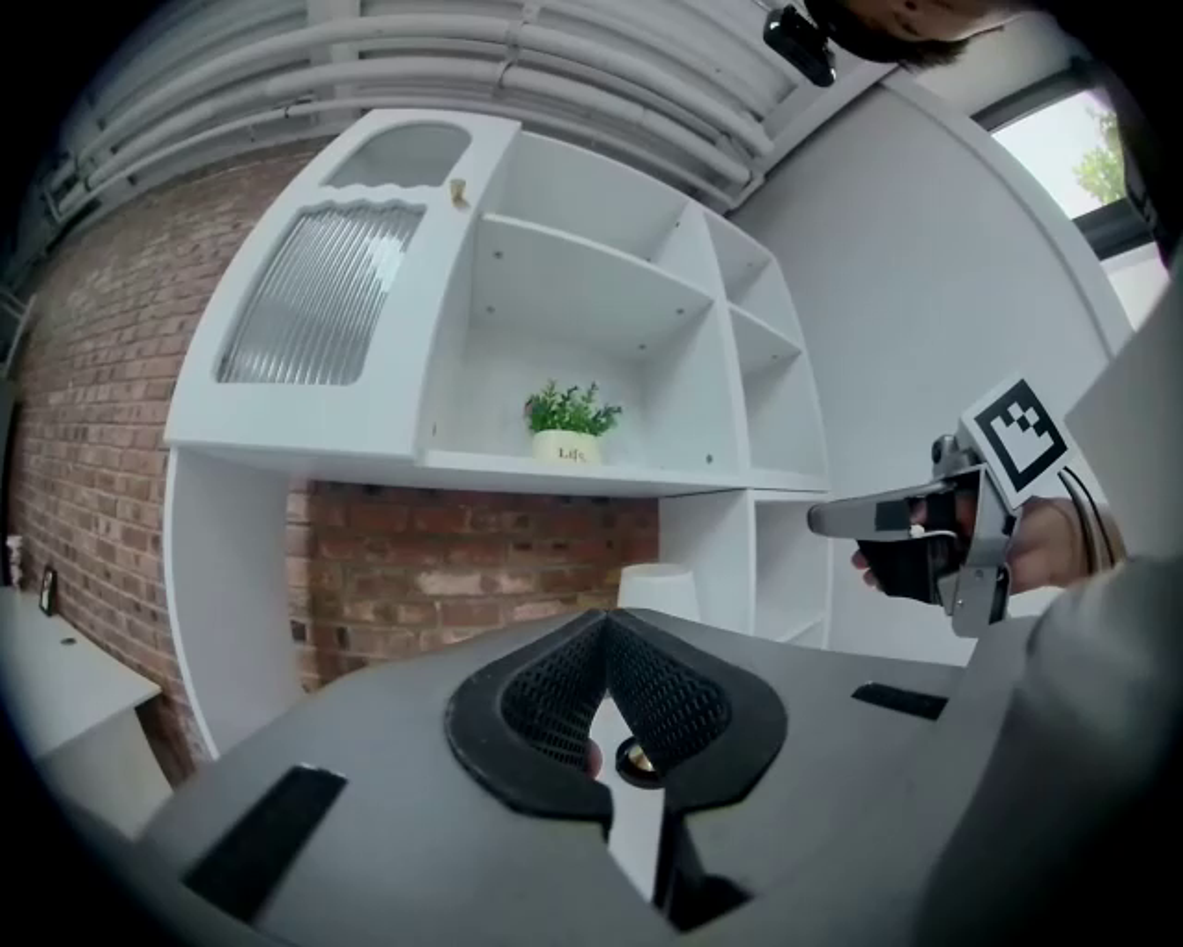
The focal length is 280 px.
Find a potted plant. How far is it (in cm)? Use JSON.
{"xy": [568, 426], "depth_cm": 43.6}
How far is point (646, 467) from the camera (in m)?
0.59
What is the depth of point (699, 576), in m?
0.45
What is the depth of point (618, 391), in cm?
58.7
